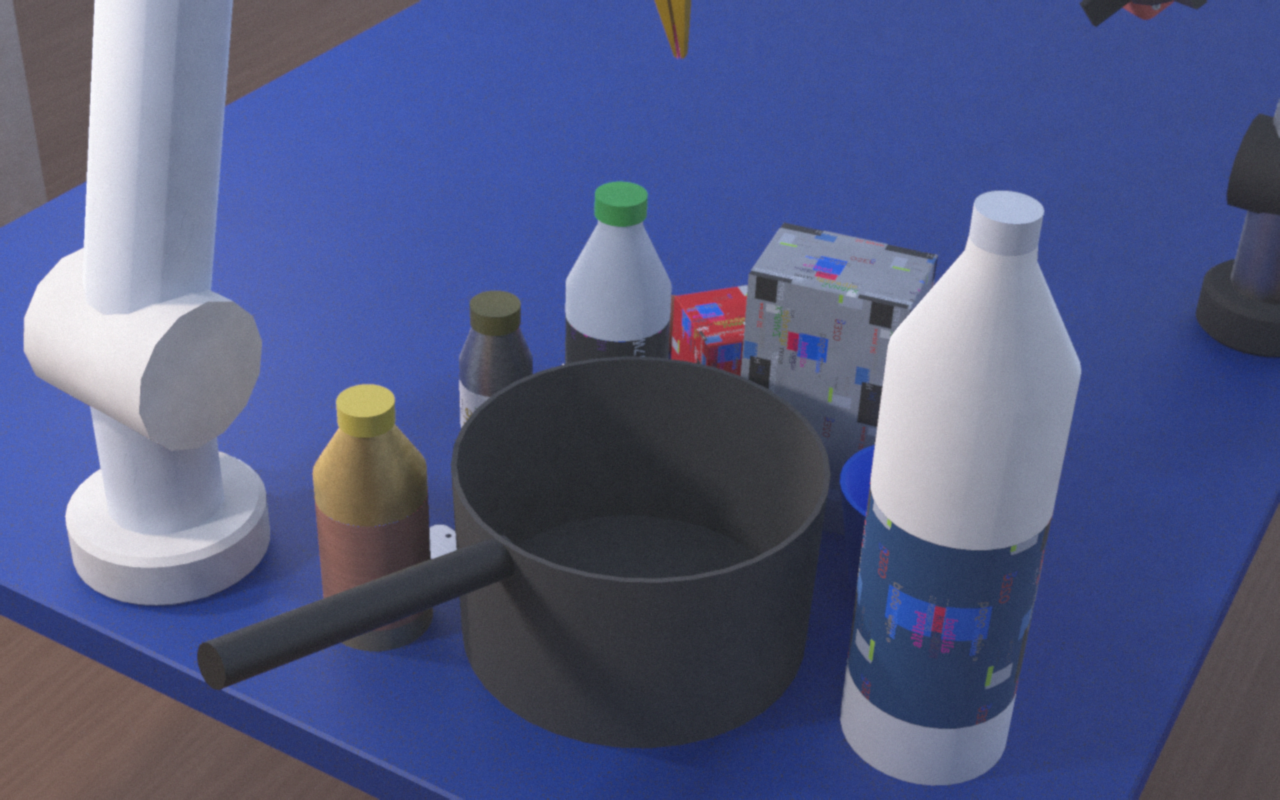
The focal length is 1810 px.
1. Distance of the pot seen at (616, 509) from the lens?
about 110cm
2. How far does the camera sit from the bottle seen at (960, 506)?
about 83cm
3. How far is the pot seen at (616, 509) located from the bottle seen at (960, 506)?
about 31cm
